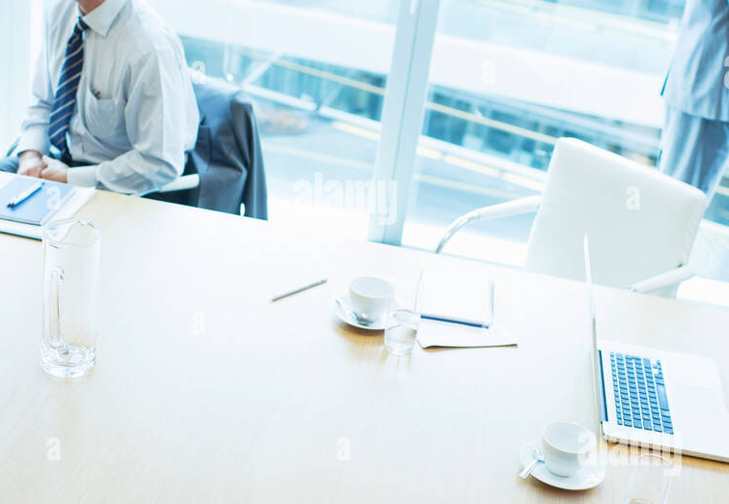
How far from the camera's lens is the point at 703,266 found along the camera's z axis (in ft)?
13.8

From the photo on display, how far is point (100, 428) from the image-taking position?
1.64m

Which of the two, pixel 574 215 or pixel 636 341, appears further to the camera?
pixel 574 215

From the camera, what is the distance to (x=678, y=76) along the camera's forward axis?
3.47 meters

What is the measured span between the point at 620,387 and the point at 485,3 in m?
2.30

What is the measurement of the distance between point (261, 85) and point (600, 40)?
133 centimetres

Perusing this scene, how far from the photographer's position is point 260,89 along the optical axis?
165 inches

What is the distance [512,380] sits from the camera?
6.28ft

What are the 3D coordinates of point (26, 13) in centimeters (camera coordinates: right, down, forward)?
(-133, -94, 407)

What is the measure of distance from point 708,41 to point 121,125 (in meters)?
1.86

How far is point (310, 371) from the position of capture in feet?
6.09

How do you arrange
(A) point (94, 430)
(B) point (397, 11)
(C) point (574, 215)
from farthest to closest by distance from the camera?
(B) point (397, 11) → (C) point (574, 215) → (A) point (94, 430)

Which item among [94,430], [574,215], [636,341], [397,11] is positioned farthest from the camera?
[397,11]

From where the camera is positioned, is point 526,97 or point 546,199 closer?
point 546,199

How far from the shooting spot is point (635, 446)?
5.81ft

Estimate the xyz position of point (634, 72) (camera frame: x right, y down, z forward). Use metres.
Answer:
(1.02, -0.67, 3.93)

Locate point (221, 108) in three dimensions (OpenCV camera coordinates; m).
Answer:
(-0.41, -0.41, 2.97)

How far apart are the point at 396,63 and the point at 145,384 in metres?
2.42

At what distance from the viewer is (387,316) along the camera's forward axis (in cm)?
202

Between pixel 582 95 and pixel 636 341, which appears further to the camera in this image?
pixel 582 95

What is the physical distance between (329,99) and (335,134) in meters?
0.15

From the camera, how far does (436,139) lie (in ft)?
13.5

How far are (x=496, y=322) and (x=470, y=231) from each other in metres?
2.29
